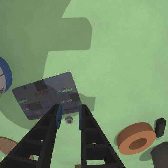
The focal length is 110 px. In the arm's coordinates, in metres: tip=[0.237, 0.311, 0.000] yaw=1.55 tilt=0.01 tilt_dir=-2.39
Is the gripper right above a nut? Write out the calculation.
Nut: pixel (69, 121)
Spot straight below the gripper: (72, 96)
Error right in the picture ≈ -0.005 m
Error up in the picture ≈ -0.039 m
Picture right, in the arm's axes = (cos(yaw), sin(yaw)) = (cos(1.55), sin(1.55)) = (0.021, 1.000)
Picture up, in the arm's axes = (-sin(yaw), cos(yaw)) = (-1.000, 0.021)
Move = error right · picture right + error up · picture up = -0.005 · (0.021, 1.000) + (-0.039) · (-1.000, 0.021) = (0.039, -0.006) m
New position = tip + move = (0.237, 0.311) + (0.039, -0.006) = (0.276, 0.305) m
Distance to move = √(0.039² + (-0.006)²) = 0.039 m
Lined up (within 0.02 m)? 0.039 ≥ 0.02, so no
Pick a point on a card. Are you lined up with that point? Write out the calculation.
Card: pixel (48, 95)
Spot straight below the gripper: (72, 96)
Error right in the picture ≈ -0.030 m
Error up in the picture ≈ -0.001 m
Picture right, in the arm's axes = (cos(yaw), sin(yaw)) = (cos(1.55), sin(1.55)) = (0.021, 1.000)
Picture up, in the arm's axes = (-sin(yaw), cos(yaw)) = (-1.000, 0.021)
Move = error right · picture right + error up · picture up = -0.030 · (0.021, 1.000) + (-0.001) · (-1.000, 0.021) = (0.000, -0.030) m
New position = tip + move = (0.237, 0.311) + (0.000, -0.030) = (0.237, 0.281) m
Distance to move = √(0.000² + (-0.030)²) = 0.030 m
Lined up (within 0.02 m)? 0.030 ≥ 0.02, so no
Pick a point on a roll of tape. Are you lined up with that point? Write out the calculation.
Roll of tape: pixel (133, 135)
Spot straight below the gripper: (72, 96)
Error right in the picture ≈ 0.086 m
Error up in the picture ≈ -0.053 m
Picture right, in the arm's axes = (cos(yaw), sin(yaw)) = (cos(1.55), sin(1.55)) = (0.021, 1.000)
Picture up, in the arm's axes = (-sin(yaw), cos(yaw)) = (-1.000, 0.021)
Move = error right · picture right + error up · picture up = 0.086 · (0.021, 1.000) + (-0.053) · (-1.000, 0.021) = (0.055, 0.085) m
New position = tip + move = (0.237, 0.311) + (0.055, 0.085) = (0.292, 0.396) m
Distance to move = √(0.055² + 0.085²) = 0.101 m
Lined up (within 0.02 m)? 0.101 ≥ 0.02, so no
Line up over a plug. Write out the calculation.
Plug: pixel (160, 128)
Spot straight below the gripper: (72, 96)
Error right in the picture ≈ 0.138 m
Error up in the picture ≈ -0.053 m
Picture right, in the arm's axes = (cos(yaw), sin(yaw)) = (cos(1.55), sin(1.55)) = (0.021, 1.000)
Picture up, in the arm's axes = (-sin(yaw), cos(yaw)) = (-1.000, 0.021)
Move = error right · picture right + error up · picture up = 0.138 · (0.021, 1.000) + (-0.053) · (-1.000, 0.021) = (0.056, 0.137) m
New position = tip + move = (0.237, 0.311) + (0.056, 0.137) = (0.293, 0.448) m
Distance to move = √(0.056² + 0.137²) = 0.148 m
Lined up before moving (within 0.02 m)? 0.148 ≥ 0.02, so no
